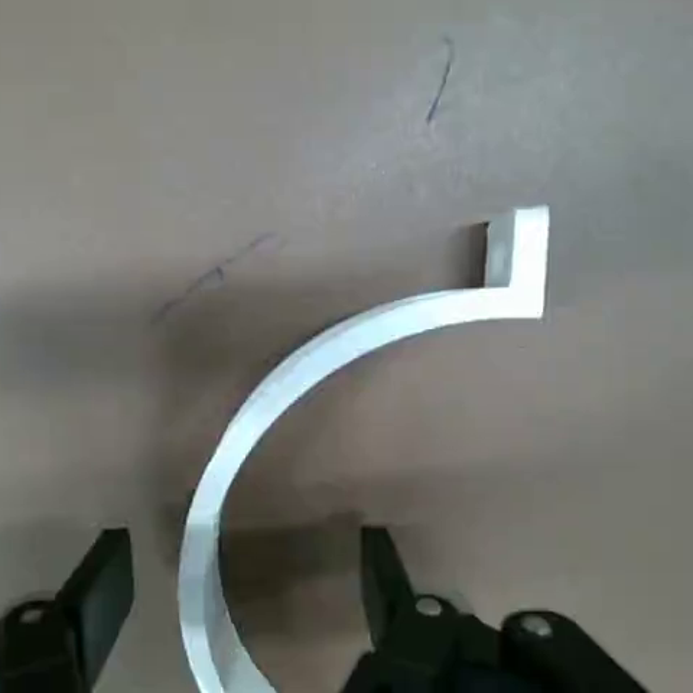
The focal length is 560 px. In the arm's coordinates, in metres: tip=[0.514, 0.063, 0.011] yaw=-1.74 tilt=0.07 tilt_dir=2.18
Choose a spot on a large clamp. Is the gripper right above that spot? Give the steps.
Large clamp: pixel (322, 354)
Where the gripper would land: (251, 535)
Offset right in the picture ≈ 0.019 m
Offset up in the picture ≈ 0.058 m
Picture right, in the arm's axes = (cos(yaw), sin(yaw)) = (cos(-1.74), sin(-1.74)) = (-0.168, -0.986)
Picture up, in the arm's axes = (-sin(yaw), cos(yaw)) = (0.986, -0.168)
Move = offset right · picture right + offset up · picture up = 0.019 · (-0.168, -0.986) + 0.058 · (0.986, -0.168) = (0.054, -0.028) m
Goal = tip + move = (0.514, 0.063) + (0.054, -0.028) = (0.568, 0.035) m
Distance to move = √(0.054² + (-0.028)²) = 0.061 m
Lined up (within 0.02 m)? 0.061 ≥ 0.02, so no
